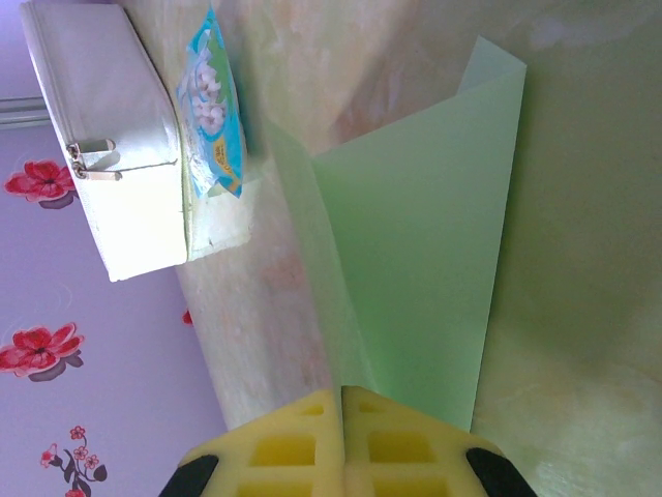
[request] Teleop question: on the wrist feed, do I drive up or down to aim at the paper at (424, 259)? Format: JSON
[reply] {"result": "up"}
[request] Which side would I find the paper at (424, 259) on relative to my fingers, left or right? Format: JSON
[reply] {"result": "right"}
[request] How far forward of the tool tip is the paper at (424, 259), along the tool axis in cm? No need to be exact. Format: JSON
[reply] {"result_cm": 3}
